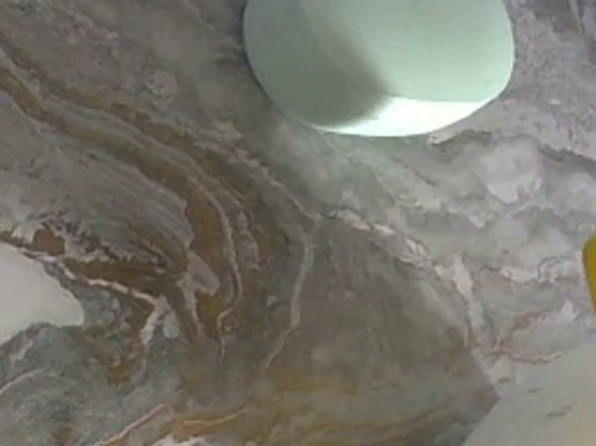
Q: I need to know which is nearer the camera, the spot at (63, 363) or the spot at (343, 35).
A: The spot at (63, 363).
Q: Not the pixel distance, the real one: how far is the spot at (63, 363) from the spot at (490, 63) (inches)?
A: 4.3 inches.
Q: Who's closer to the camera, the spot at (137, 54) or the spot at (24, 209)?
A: The spot at (24, 209).
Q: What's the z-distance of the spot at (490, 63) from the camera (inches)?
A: 7.7 inches.
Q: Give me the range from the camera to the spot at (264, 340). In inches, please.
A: 6.8 inches.
